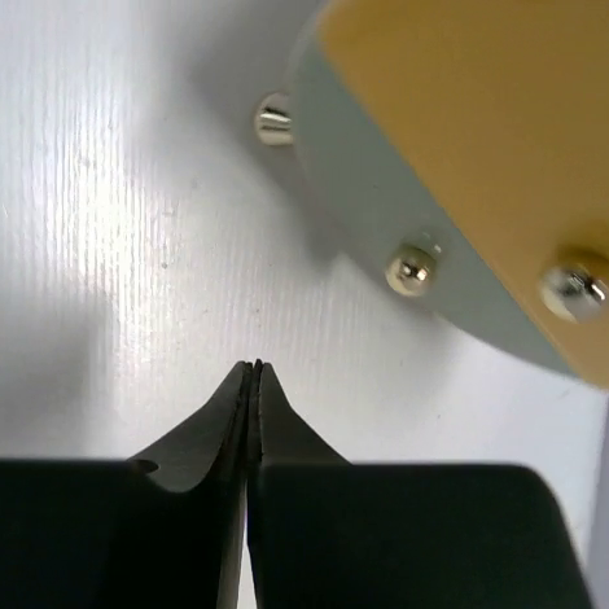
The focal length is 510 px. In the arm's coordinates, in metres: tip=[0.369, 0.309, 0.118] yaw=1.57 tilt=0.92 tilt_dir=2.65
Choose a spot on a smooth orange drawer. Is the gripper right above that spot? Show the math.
Smooth orange drawer: at (495, 130)
Where the gripper would land: (150, 334)
Offset right in the image ≈ 0.051 m
Offset up in the image ≈ 0.069 m
Image right, in the arm's axes = (cos(yaw), sin(yaw)) = (cos(1.57), sin(1.57)) = (0.001, 1.000)
Image up, in the arm's axes = (-sin(yaw), cos(yaw)) = (-1.000, 0.001)
Move = offset right × image right + offset up × image up = 0.051 × (0.001, 1.000) + 0.069 × (-1.000, 0.001) = (-0.069, 0.051) m
New position = tip + move = (0.369, 0.309) + (-0.069, 0.051) = (0.300, 0.360) m
Distance to move = √((-0.069)² + 0.051²) = 0.086 m
Lined up (within 0.02 m)? 0.086 ≥ 0.02, so no
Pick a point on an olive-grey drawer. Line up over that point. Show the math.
Olive-grey drawer: at (353, 169)
Where the gripper would land: (150, 334)
Offset right in the image ≈ 0.062 m
Offset up in the image ≈ 0.070 m
Image right, in the arm's axes = (cos(yaw), sin(yaw)) = (cos(1.57), sin(1.57)) = (0.001, 1.000)
Image up, in the arm's axes = (-sin(yaw), cos(yaw)) = (-1.000, 0.001)
Move = offset right × image right + offset up × image up = 0.062 × (0.001, 1.000) + 0.070 × (-1.000, 0.001) = (-0.070, 0.062) m
New position = tip + move = (0.369, 0.309) + (-0.070, 0.062) = (0.299, 0.371) m
Distance to move = √((-0.070)² + 0.062²) = 0.094 m
Lined up already (within 0.02 m)? 0.094 ≥ 0.02, so no
